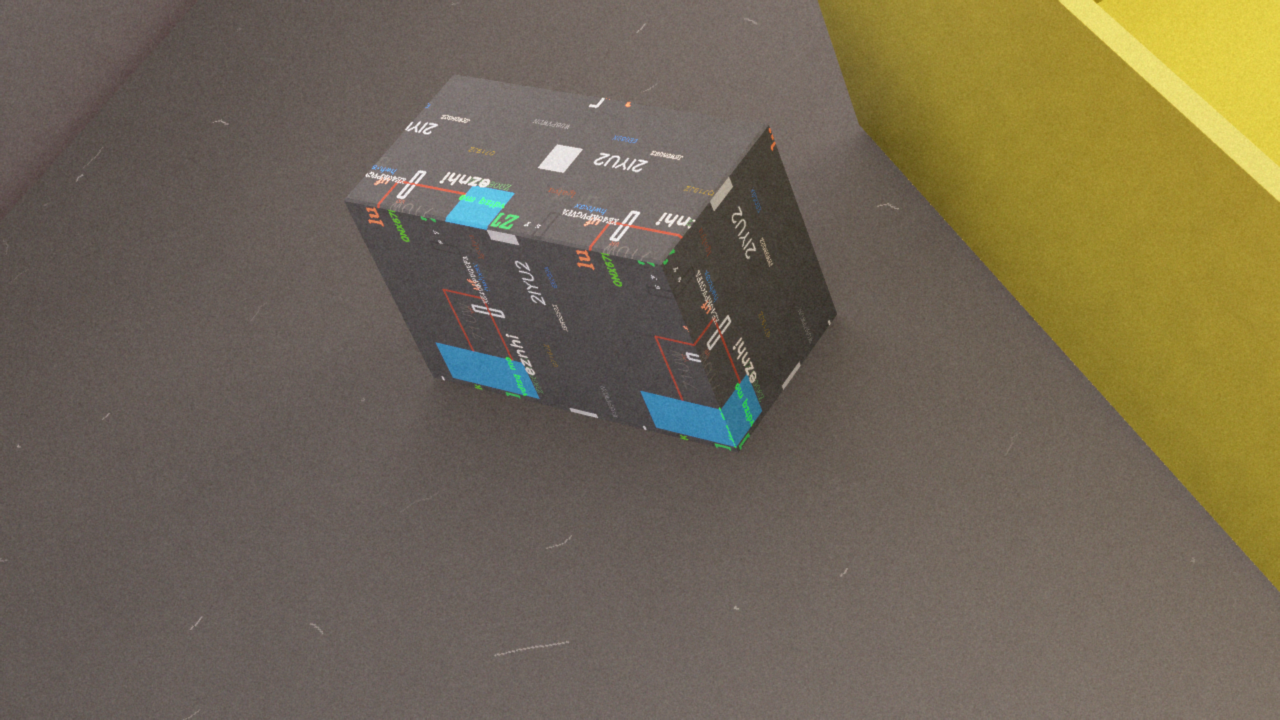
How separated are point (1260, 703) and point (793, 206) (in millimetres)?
213

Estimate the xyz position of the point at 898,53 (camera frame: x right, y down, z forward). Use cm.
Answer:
(7.7, -9.1, 81.0)

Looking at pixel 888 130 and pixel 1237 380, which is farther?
pixel 888 130

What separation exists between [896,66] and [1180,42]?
0.117 meters

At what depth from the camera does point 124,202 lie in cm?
101.7

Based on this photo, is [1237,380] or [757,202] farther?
[757,202]

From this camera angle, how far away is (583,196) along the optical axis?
31.46 inches

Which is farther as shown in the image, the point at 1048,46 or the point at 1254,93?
the point at 1254,93

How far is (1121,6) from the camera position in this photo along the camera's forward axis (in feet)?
2.973

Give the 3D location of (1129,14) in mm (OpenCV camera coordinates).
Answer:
(162, -114, 902)

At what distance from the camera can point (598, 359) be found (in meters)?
0.822

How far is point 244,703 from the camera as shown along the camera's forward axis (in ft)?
2.646

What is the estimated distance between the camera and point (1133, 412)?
762 millimetres

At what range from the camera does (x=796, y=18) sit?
0.968 meters

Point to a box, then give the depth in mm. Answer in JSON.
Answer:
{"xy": [597, 256], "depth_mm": 781}

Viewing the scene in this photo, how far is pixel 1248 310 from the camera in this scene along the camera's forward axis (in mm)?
622

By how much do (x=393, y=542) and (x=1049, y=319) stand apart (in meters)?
0.210

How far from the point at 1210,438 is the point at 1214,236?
0.323ft
